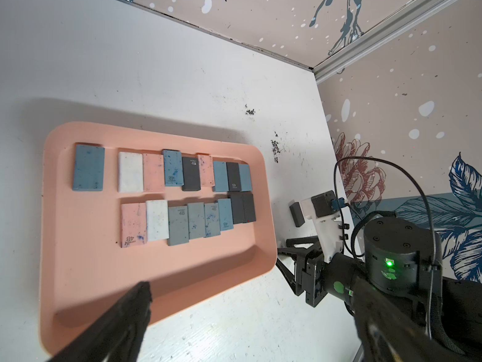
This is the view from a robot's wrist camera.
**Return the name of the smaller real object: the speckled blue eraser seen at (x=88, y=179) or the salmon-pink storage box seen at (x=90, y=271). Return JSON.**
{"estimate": "speckled blue eraser"}

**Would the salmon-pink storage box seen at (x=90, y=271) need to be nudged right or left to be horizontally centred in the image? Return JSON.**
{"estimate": "right"}

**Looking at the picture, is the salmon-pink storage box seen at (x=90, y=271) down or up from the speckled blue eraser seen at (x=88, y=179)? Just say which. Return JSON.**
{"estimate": "down"}

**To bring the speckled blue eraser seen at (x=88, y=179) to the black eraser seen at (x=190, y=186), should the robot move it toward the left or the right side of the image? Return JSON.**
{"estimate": "right"}

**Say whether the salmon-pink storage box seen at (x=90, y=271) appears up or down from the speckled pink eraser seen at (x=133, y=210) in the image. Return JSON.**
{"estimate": "down"}

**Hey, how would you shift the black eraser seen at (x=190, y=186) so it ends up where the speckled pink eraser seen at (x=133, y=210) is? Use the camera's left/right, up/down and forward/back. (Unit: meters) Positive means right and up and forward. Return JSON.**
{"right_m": -0.051, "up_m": -0.023, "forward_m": -0.052}

